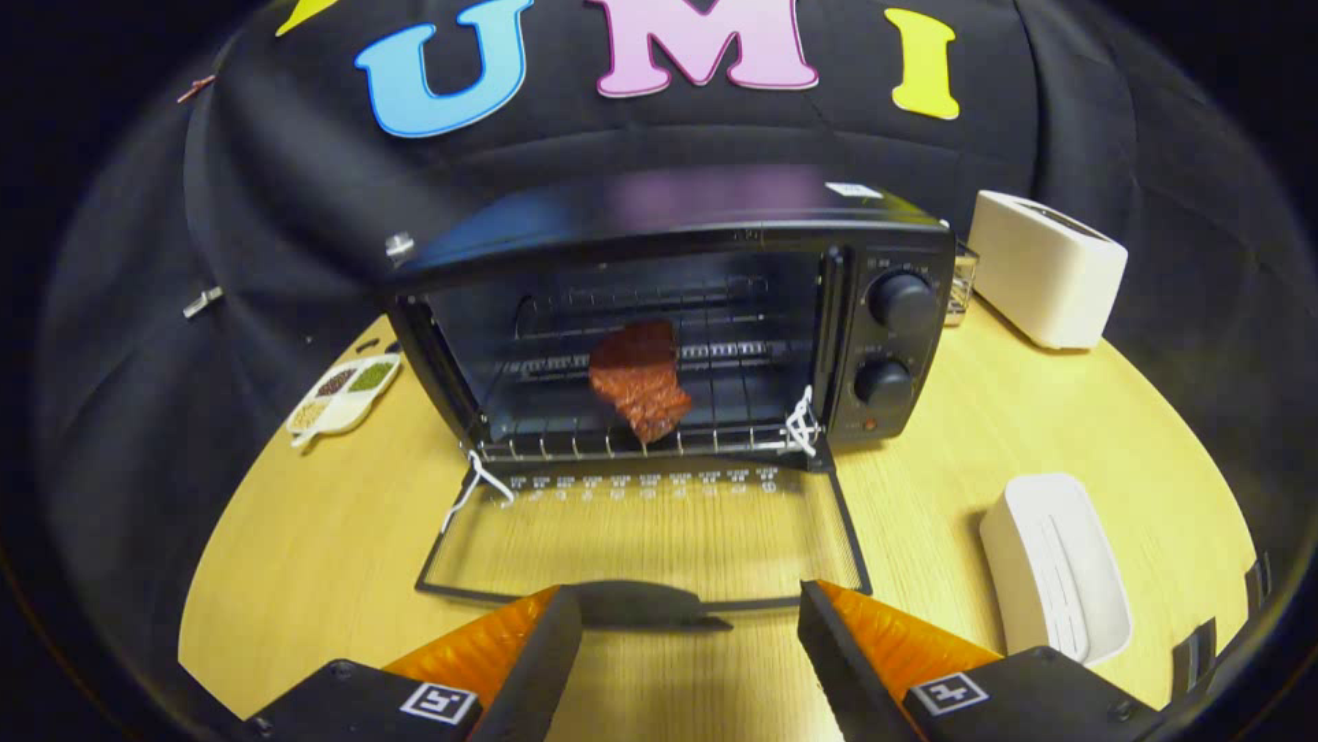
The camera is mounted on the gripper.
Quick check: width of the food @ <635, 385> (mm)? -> 49 millimetres
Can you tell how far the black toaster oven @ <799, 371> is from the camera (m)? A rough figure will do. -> 0.30 metres
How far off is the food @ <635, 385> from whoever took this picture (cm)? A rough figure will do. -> 27 centimetres
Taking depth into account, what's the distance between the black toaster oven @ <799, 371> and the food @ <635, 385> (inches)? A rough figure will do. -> 4 inches
